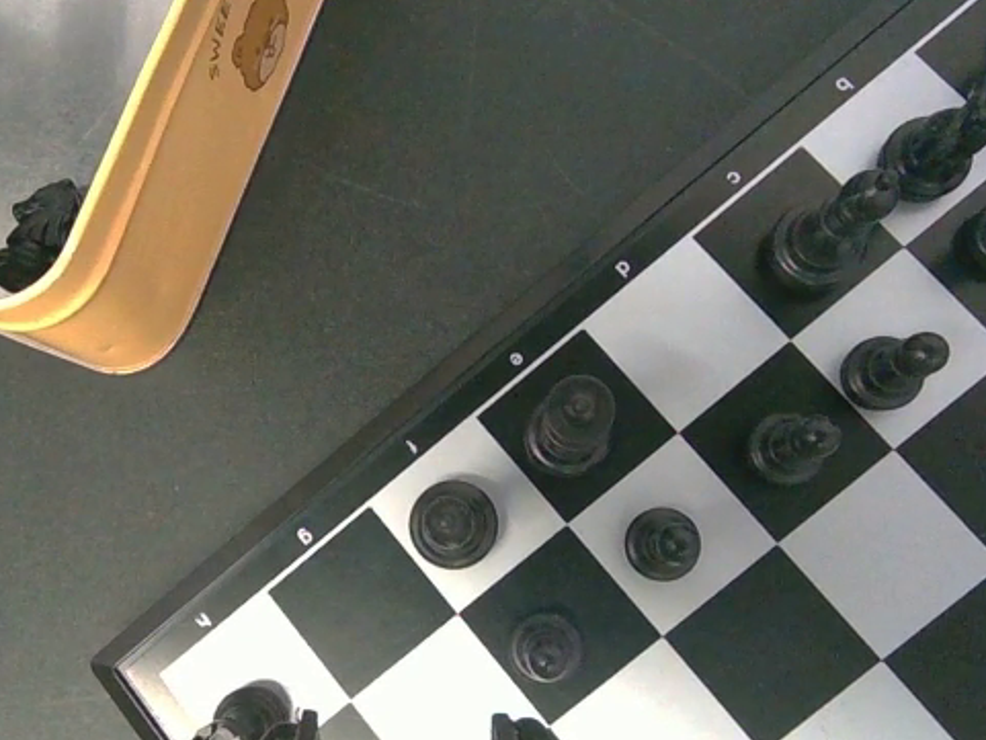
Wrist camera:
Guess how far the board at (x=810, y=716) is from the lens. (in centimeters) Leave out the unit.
16.7

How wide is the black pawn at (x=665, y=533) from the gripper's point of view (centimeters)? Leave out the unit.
1.5

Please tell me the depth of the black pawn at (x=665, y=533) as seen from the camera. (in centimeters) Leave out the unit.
16.6

